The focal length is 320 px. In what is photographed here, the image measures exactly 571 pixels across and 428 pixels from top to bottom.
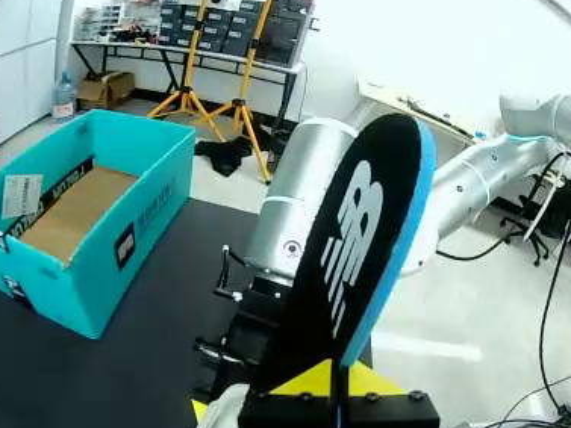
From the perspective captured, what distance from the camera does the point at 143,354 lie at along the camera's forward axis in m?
0.38

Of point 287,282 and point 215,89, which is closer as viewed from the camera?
point 287,282

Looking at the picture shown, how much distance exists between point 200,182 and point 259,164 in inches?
17.96

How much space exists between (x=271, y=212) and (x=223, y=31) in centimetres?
259.9

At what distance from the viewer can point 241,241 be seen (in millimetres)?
617

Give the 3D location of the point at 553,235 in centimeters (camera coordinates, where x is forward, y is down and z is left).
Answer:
(258.4, 15.0, -289.9)

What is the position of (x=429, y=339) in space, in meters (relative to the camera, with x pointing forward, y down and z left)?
(1.476, 0.663, -0.754)

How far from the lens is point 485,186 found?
0.42m

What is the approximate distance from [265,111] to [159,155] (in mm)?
2619

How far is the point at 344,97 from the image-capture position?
2.86 metres

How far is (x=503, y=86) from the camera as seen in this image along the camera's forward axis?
2407 millimetres

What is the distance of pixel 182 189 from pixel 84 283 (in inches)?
13.22

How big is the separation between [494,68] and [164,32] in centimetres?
305.4

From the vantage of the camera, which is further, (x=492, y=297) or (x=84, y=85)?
(x=84, y=85)

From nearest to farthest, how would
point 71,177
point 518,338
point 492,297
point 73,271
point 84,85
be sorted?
1. point 73,271
2. point 71,177
3. point 518,338
4. point 492,297
5. point 84,85

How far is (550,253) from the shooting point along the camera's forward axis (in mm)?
2697

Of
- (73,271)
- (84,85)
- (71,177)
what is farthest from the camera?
(84,85)

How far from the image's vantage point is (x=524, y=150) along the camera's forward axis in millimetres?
430

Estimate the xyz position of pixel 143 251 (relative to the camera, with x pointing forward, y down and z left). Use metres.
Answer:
(0.506, 0.058, 0.245)

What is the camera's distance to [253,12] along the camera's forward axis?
7.350ft

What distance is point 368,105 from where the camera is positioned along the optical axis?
8.741 ft

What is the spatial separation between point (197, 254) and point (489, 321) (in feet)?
6.37

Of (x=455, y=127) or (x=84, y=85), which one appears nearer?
(x=455, y=127)
